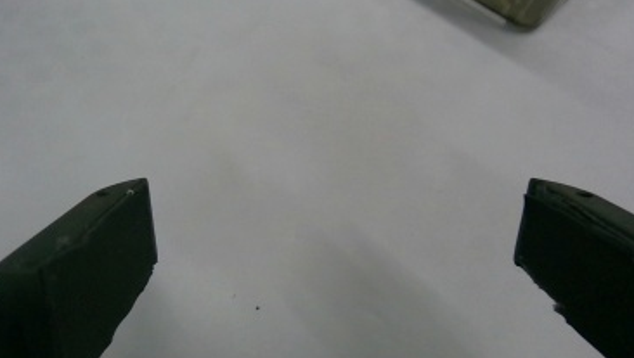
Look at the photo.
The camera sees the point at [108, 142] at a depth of 16.1cm.
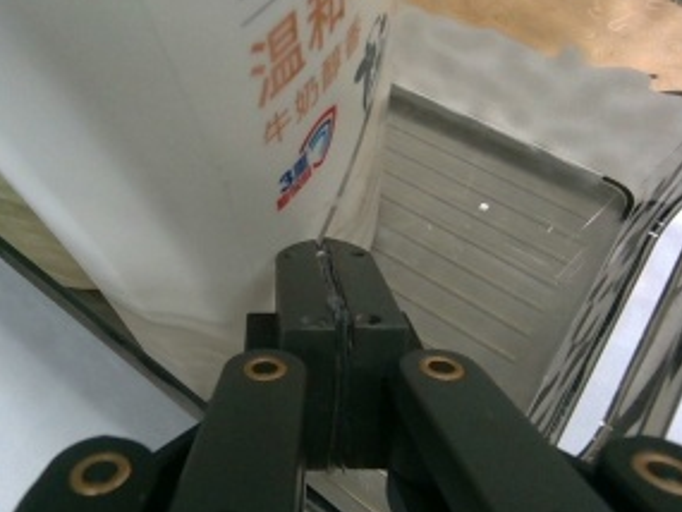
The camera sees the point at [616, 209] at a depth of 19.5cm.
